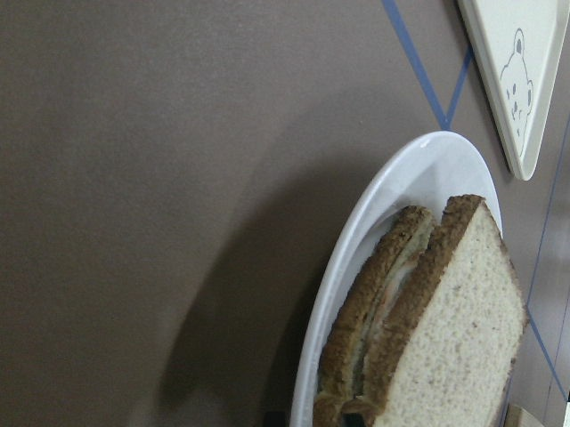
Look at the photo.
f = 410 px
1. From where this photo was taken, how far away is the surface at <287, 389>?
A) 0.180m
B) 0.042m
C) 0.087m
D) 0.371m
A
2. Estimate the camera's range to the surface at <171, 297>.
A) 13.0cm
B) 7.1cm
A
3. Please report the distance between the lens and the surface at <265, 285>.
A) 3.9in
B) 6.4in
B
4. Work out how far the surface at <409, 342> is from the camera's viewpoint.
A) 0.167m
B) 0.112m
A
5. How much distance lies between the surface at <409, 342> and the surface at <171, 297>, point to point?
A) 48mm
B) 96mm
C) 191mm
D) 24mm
B
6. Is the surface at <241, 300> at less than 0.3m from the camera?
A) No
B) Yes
B
